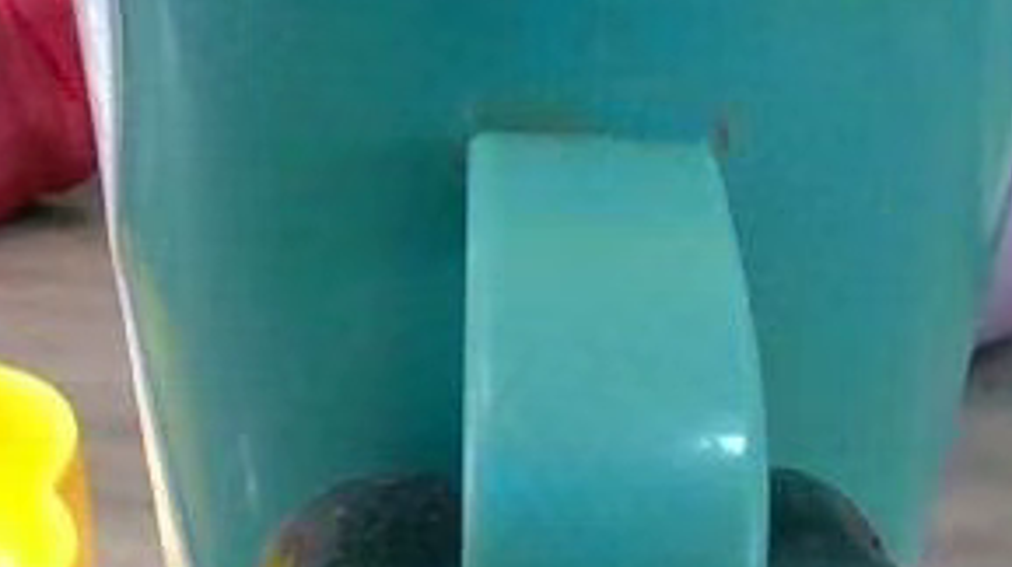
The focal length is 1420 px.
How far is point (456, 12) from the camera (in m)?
0.09
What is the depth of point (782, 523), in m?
0.08
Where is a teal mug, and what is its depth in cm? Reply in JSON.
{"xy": [576, 141], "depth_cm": 9.0}
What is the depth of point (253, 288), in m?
0.11
